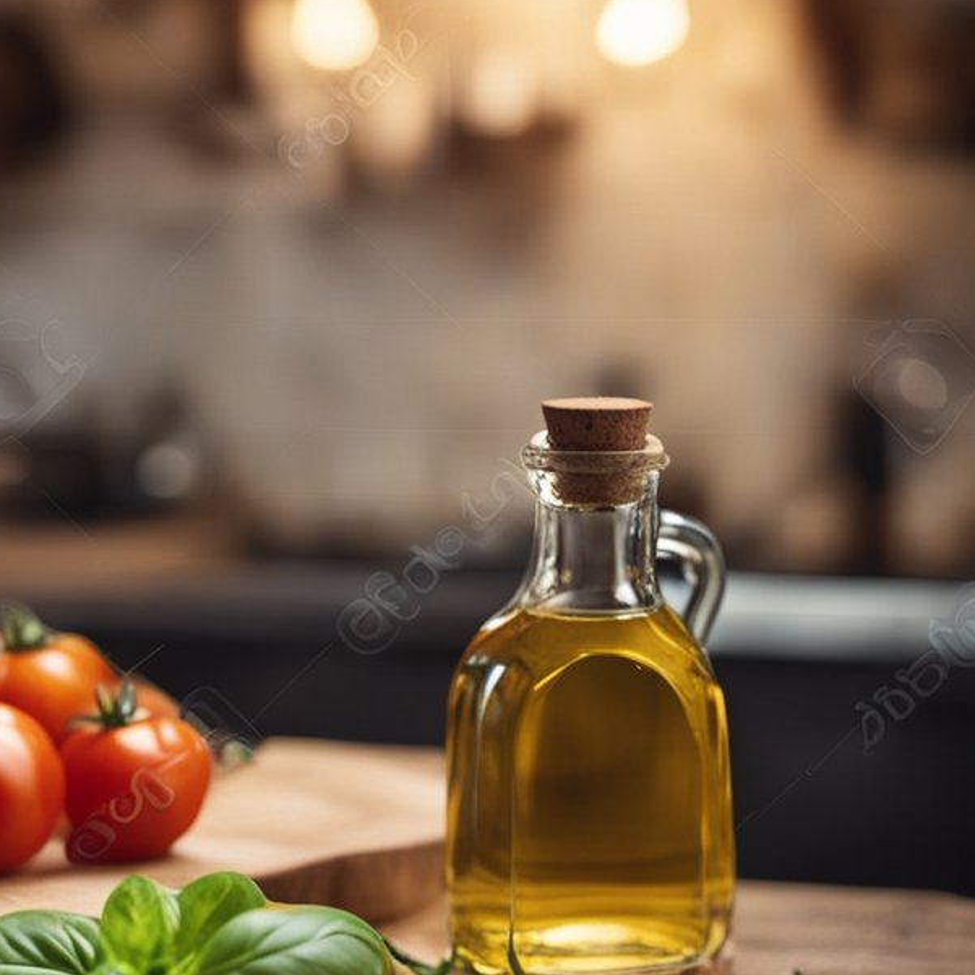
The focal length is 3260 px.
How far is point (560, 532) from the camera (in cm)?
80.8
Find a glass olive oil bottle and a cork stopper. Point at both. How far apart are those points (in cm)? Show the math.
Glass olive oil bottle: at (592, 727), depth ≈ 79.5 cm
Cork stopper: at (597, 448), depth ≈ 78.9 cm
Offset in the image plane ≈ 6.7 cm
Depth offset = 79.5 - 78.9 = 0.6 cm
Total distance = √(offset in the image plane² + depth offset²) = √(6.7² + 0.6²) = 6.7 cm
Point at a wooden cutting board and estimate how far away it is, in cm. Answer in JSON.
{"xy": [244, 828], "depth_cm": 94.0}
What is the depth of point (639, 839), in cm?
80.0
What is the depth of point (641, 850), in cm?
80.1
